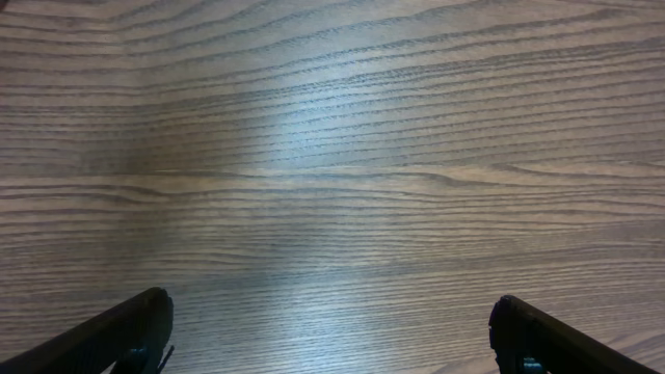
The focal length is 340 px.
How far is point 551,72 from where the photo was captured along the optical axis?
0.26m

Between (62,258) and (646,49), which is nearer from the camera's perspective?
(62,258)

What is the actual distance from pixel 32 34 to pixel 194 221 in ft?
0.44

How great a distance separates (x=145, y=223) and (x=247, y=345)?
108 mm

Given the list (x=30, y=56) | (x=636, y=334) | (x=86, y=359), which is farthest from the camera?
(x=636, y=334)

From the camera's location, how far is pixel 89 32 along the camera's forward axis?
0.19m

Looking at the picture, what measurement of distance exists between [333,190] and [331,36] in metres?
0.10

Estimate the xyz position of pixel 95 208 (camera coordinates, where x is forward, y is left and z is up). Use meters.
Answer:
(0.202, 0.144, -0.012)

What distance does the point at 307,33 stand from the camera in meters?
0.21

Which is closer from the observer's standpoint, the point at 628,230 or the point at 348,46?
the point at 348,46

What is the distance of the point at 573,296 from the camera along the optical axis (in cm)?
29.6

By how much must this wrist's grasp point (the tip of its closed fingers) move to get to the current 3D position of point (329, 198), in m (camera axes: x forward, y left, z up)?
(0.138, 0.002, 0.026)

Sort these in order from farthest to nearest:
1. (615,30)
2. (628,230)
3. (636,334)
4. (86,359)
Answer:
(636,334)
(628,230)
(615,30)
(86,359)

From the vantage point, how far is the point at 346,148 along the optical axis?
23.0 centimetres

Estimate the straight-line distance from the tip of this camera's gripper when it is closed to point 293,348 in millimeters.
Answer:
173

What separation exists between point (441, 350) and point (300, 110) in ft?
0.72

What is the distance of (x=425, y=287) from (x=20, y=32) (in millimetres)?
299

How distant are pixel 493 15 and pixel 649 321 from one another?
32.6cm

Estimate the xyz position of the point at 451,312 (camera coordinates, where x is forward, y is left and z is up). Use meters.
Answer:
(0.270, -0.095, -0.100)

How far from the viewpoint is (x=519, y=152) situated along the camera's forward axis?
0.855ft

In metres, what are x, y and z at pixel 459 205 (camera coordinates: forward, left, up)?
(0.256, -0.096, -0.013)

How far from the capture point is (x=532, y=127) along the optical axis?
260 millimetres

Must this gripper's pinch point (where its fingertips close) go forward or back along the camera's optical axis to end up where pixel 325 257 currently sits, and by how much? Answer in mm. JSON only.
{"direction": "forward", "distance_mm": 144}

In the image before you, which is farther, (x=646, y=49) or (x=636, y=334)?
(x=636, y=334)

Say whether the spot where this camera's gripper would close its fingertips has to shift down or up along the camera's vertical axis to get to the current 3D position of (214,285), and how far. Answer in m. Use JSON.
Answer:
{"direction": "down", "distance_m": 0.031}

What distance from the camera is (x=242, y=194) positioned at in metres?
0.22

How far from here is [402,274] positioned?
255 millimetres
